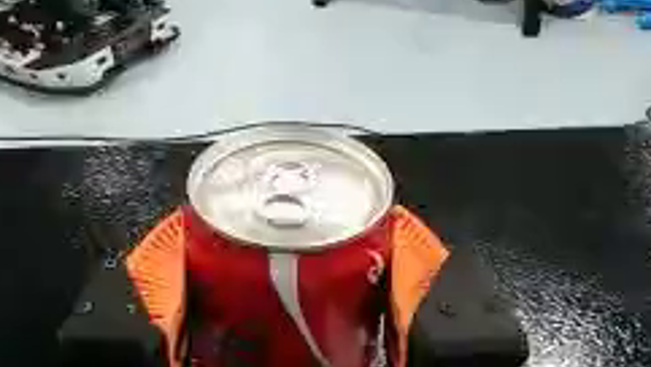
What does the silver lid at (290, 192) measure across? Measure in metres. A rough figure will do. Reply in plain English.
The silver lid at (290, 192) is roughly 0.05m across.
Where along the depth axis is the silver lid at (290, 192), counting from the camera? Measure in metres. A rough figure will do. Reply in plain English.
The silver lid at (290, 192) appears at a camera distance of 0.16m.
